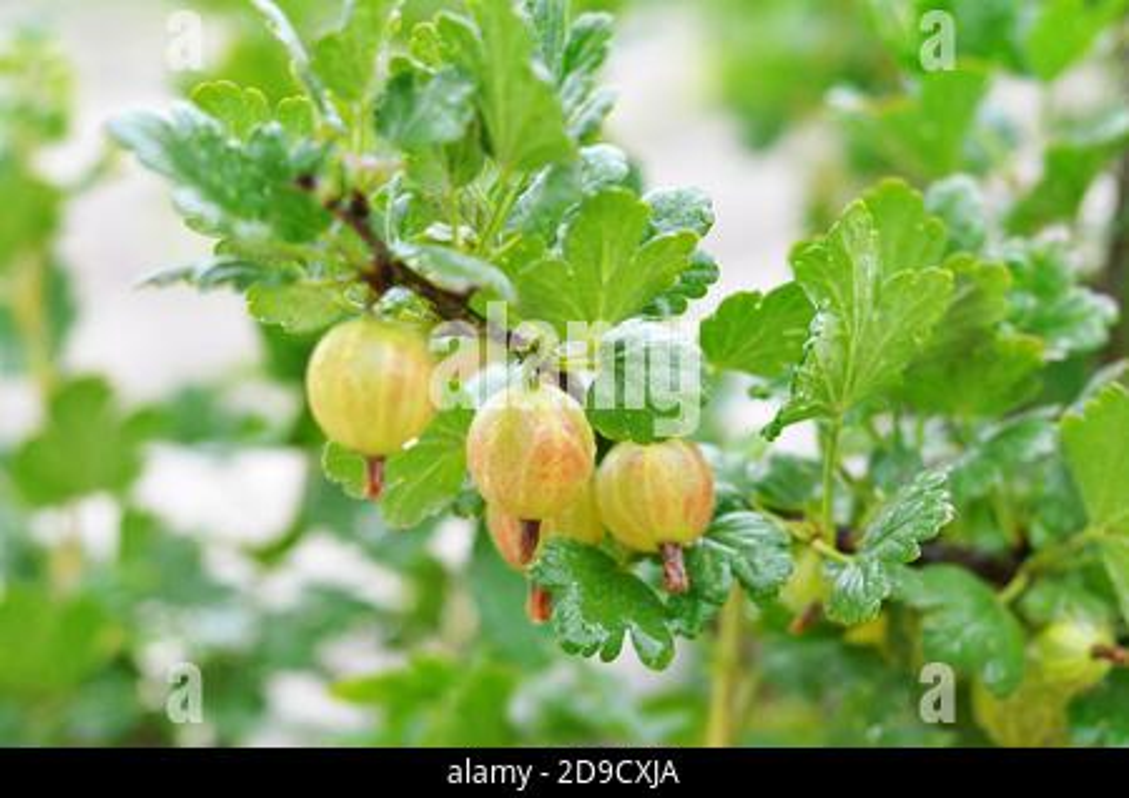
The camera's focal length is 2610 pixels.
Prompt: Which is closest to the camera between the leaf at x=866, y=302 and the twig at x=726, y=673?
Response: The leaf.

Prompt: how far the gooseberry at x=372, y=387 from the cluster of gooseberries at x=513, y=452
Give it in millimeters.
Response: Approx. 20 mm.

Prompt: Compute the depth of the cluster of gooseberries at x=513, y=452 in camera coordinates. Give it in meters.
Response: Approx. 0.339 m.

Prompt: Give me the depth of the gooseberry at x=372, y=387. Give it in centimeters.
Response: Approx. 33.7 cm.

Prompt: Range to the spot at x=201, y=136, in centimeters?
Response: Approx. 33.1 cm.

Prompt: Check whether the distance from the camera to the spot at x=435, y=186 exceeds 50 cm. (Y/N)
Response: N.

